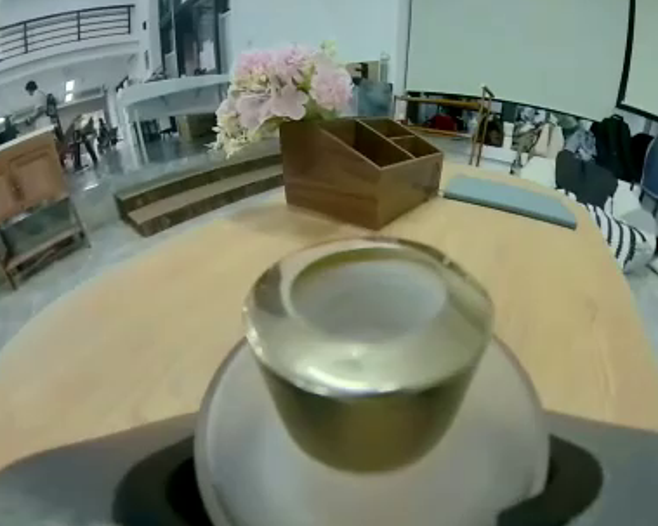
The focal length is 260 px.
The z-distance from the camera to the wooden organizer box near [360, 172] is 10.0 inches.
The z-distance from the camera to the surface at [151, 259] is 10.0 inches.
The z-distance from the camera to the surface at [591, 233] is 10.9 inches.
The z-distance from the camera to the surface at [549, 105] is 51.8 inches.
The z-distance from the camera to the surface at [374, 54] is 70.2 inches.
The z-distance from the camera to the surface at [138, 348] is 6.2 inches.
